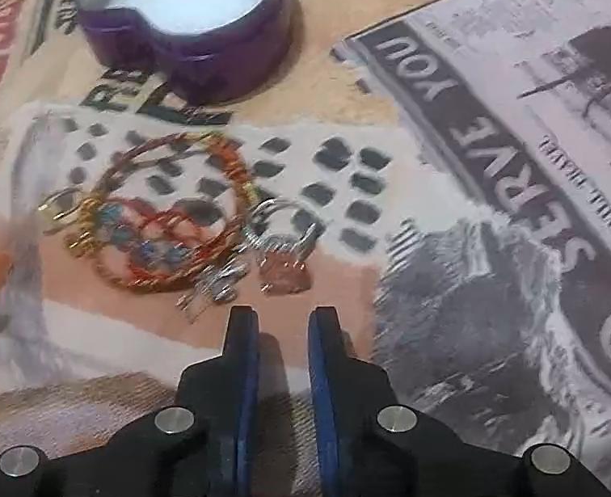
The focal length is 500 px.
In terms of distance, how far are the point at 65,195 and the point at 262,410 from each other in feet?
0.358

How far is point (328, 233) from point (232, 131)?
0.060 m

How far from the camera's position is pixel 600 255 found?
125 mm

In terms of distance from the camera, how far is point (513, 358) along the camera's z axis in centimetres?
11.7

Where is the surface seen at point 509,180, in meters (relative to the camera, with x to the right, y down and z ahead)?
(0.064, -0.020, 0.146)

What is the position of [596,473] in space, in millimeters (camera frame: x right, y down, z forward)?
(62, 49, 85)

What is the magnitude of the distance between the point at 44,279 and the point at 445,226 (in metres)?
0.127

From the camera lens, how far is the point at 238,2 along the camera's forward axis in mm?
185

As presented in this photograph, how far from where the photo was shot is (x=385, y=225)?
0.481 feet

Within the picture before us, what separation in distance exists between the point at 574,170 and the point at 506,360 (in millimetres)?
68

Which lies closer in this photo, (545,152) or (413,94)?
(545,152)

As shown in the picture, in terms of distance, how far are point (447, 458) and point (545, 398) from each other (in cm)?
5.0

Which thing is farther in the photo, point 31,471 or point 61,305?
point 61,305

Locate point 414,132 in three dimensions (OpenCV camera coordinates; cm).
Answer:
(3.7, -3.8, 16.2)

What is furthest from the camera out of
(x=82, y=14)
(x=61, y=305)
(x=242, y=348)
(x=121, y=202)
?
(x=82, y=14)

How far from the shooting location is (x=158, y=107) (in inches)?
7.58

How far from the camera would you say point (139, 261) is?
0.149m

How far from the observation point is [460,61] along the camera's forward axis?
179mm

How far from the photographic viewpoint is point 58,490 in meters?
0.063

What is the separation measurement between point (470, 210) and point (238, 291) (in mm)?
72

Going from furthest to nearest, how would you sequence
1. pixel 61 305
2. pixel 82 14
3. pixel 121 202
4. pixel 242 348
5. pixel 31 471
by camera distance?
pixel 82 14 > pixel 121 202 > pixel 61 305 > pixel 242 348 > pixel 31 471

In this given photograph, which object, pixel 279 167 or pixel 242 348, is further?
pixel 279 167

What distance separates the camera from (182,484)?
0.221 ft
